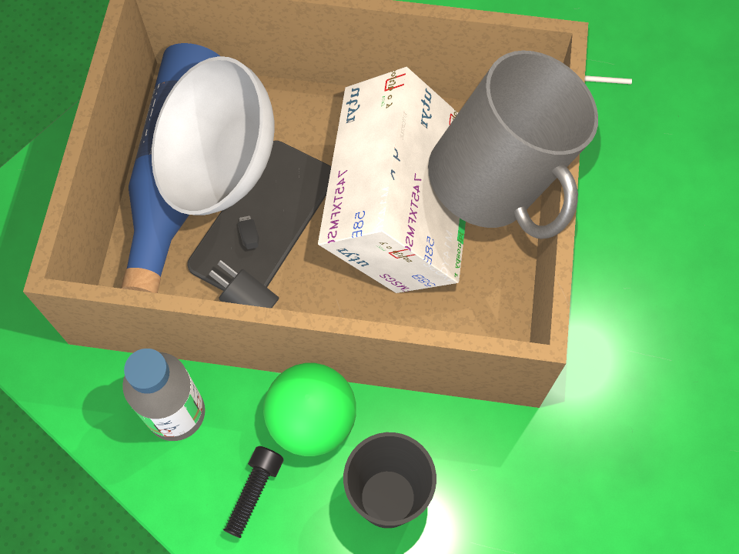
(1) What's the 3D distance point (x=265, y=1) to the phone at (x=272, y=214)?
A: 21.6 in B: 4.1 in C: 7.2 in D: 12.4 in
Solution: C: 7.2 in
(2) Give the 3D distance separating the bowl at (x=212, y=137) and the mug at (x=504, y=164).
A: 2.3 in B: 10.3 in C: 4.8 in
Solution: B: 10.3 in
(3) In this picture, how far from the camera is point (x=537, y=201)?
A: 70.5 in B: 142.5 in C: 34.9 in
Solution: C: 34.9 in
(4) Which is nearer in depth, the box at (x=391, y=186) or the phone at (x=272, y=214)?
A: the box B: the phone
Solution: A: the box
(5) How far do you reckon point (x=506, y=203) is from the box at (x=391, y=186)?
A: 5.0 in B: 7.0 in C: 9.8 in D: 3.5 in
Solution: D: 3.5 in
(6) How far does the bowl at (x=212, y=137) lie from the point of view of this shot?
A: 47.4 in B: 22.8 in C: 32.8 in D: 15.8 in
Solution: C: 32.8 in
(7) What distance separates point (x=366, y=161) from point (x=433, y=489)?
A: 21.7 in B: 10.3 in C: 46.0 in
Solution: B: 10.3 in
